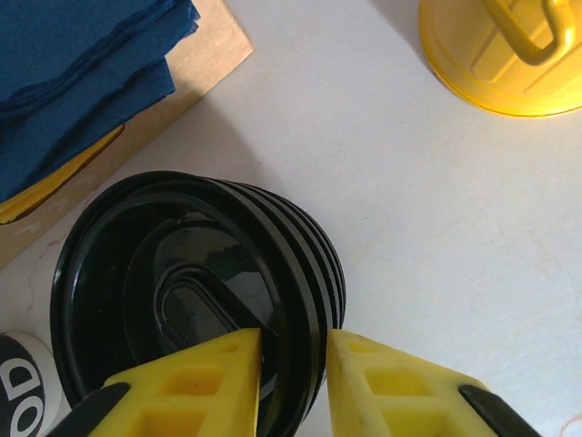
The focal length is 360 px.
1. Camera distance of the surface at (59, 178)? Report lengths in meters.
0.158
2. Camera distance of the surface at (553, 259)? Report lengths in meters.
0.145
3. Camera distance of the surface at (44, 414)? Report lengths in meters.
0.184
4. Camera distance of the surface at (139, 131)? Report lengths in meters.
0.169
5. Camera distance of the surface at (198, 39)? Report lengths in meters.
0.143
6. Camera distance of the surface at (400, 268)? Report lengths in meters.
0.158
